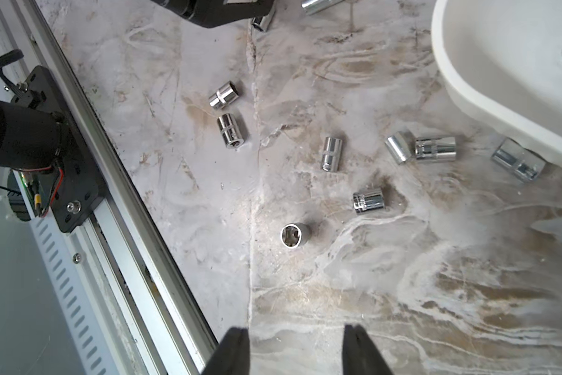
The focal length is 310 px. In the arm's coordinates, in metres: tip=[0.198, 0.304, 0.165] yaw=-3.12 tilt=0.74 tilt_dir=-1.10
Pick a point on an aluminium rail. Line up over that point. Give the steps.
Aluminium rail: pixel (138, 219)
Where the gripper would land: (373, 276)
Gap right in the image ≈ -0.230 m
Gap up in the image ≈ 0.039 m
Image right, in the arm's axes = (cos(yaw), sin(yaw)) = (cos(-3.12), sin(-3.12)) = (-1.000, -0.022)
Image up, in the arm's axes = (-sin(yaw), cos(yaw)) = (0.022, -1.000)
Move = gap right · image right + gap up · image up = -0.230 · (-1.000, -0.022) + 0.039 · (0.022, -1.000) = (0.231, -0.034) m
Goal = tip + move = (0.198, 0.304) + (0.231, -0.034) = (0.429, 0.270) m
Length of the move = √(0.231² + (-0.034)²) = 0.233 m
Lined up already (within 0.02 m)? 0.233 ≥ 0.02, so no
